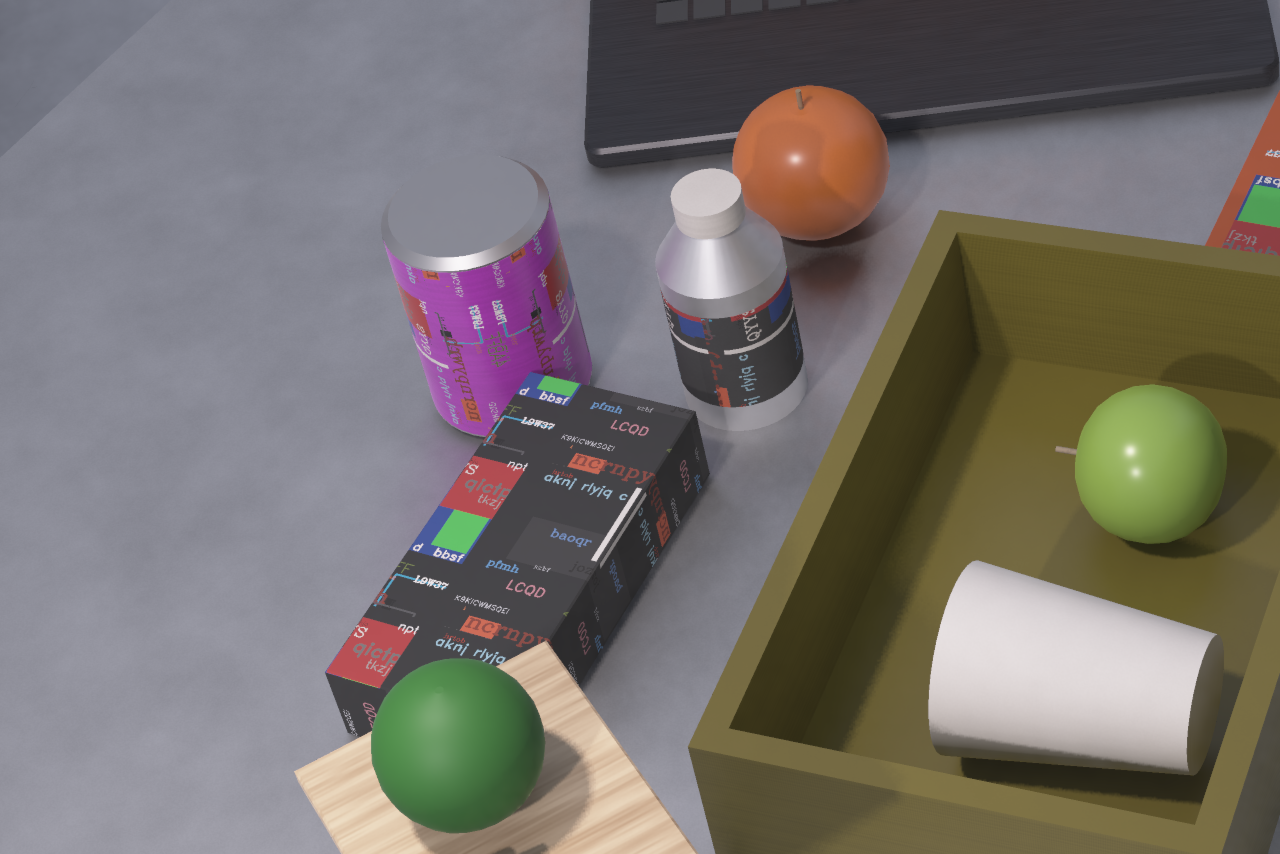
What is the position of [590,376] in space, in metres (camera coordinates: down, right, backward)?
(-0.023, -0.022, -1.393)

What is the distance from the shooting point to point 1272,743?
1.131 metres

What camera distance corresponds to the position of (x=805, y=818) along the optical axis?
45.28 inches

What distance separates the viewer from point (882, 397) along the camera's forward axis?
1.256m

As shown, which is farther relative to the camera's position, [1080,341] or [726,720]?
[1080,341]

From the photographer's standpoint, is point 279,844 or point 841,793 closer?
point 841,793

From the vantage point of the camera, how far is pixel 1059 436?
4.335 ft

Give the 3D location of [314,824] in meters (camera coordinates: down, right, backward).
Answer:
(0.160, -0.131, -1.247)

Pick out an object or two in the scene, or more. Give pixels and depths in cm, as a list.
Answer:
- bottle (729,306): 130.7 cm
- cup (1069,679): 114.7 cm

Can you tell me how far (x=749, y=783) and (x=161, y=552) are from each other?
34.5cm

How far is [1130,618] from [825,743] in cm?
14.0

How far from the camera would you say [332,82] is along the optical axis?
5.204ft

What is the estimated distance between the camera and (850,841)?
1.150m

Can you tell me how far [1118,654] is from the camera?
1.146 m

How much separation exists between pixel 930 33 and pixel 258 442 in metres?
0.387

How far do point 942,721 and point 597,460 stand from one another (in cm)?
21.5

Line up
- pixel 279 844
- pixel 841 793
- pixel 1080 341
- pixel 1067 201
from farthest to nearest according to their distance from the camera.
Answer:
1. pixel 1067 201
2. pixel 1080 341
3. pixel 279 844
4. pixel 841 793

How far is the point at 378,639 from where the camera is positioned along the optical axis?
125.6 cm
